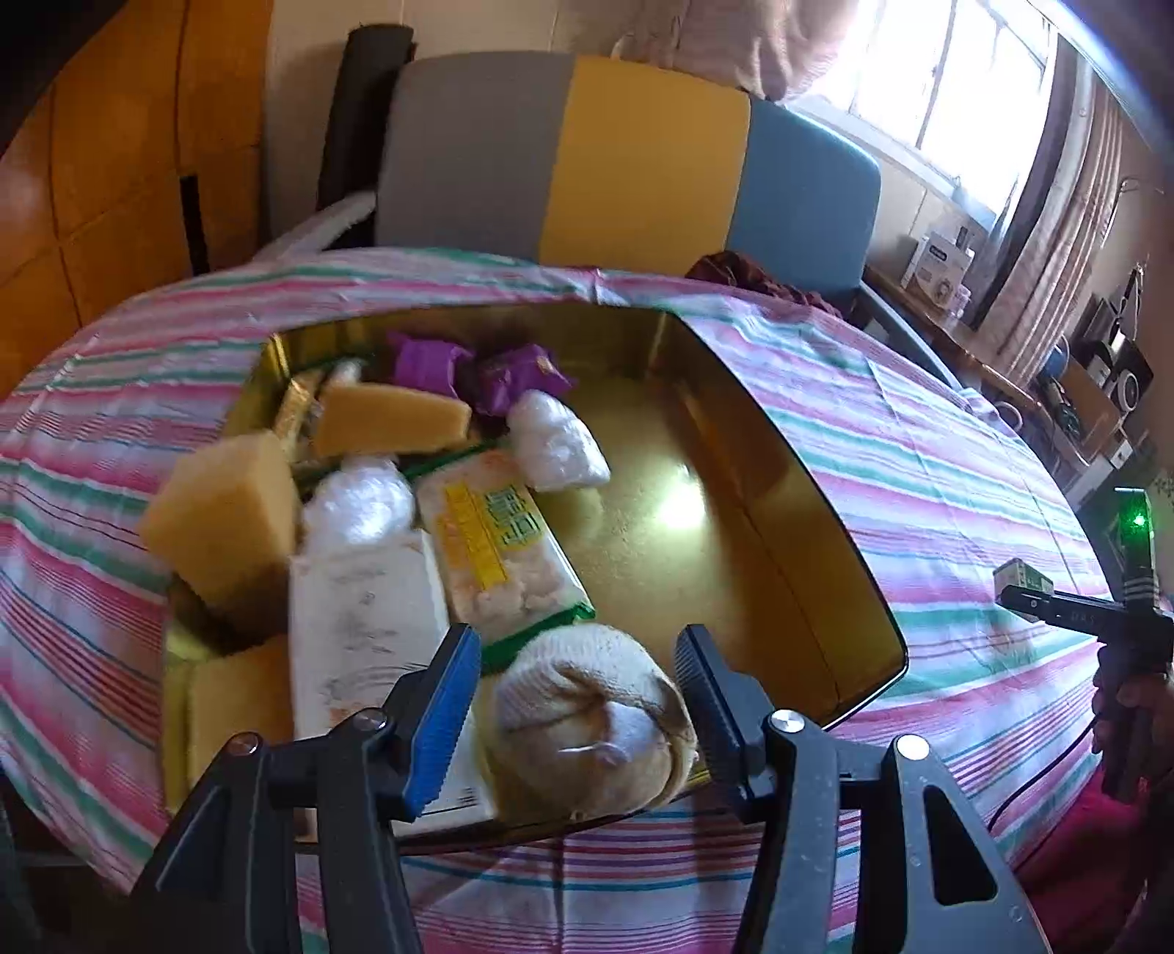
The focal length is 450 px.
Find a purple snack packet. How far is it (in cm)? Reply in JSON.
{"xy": [515, 372], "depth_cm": 25.1}
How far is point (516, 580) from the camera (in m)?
0.175
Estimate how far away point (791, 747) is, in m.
0.067
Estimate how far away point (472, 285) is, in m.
0.389
